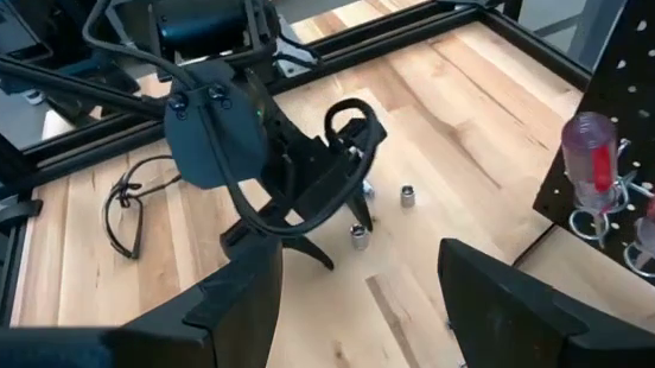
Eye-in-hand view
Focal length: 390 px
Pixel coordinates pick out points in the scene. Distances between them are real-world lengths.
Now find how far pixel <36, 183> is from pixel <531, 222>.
About 63 cm apart.
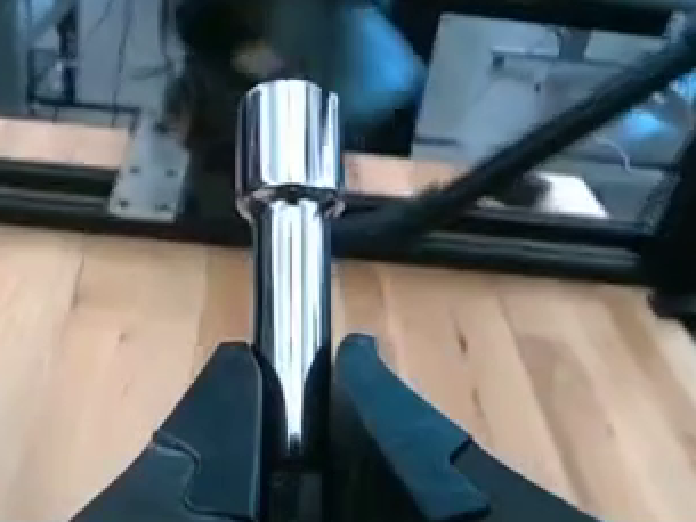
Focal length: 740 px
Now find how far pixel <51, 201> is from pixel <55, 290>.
About 10 cm apart.
